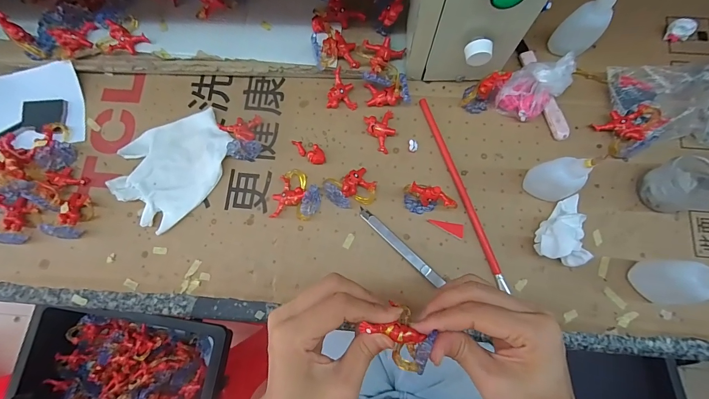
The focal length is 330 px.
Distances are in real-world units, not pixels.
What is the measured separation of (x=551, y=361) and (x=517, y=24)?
0.932ft

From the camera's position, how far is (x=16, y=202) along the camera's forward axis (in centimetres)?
37.8

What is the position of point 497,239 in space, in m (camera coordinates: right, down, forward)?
(0.154, 0.044, 0.363)

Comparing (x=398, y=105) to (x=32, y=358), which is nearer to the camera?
(x=398, y=105)

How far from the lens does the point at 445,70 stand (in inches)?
15.47

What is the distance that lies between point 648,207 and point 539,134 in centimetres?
13.7

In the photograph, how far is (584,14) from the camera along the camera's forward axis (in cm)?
36.0

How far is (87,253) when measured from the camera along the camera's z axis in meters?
0.376

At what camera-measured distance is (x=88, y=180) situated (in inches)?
15.51

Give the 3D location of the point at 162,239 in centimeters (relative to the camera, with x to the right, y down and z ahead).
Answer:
(-21.7, 4.5, 37.4)

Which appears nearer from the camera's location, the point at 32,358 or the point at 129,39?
the point at 129,39

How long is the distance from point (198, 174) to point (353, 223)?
18.8 centimetres

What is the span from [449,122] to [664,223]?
255 mm

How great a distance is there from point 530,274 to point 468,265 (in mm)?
64

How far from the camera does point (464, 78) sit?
15.69 inches

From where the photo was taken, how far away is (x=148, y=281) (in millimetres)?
368

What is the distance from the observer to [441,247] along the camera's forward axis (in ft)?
1.189

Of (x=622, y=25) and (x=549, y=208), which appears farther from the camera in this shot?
(x=622, y=25)

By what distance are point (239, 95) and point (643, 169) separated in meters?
0.476

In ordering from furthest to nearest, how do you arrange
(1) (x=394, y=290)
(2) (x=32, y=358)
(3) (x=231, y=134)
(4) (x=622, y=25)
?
(2) (x=32, y=358) > (4) (x=622, y=25) > (3) (x=231, y=134) > (1) (x=394, y=290)

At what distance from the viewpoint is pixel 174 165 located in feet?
1.288

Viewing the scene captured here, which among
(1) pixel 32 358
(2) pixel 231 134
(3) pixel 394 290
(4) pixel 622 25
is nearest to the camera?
(3) pixel 394 290

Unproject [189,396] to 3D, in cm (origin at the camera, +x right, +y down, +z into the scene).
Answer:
(-25.5, 30.4, 50.9)
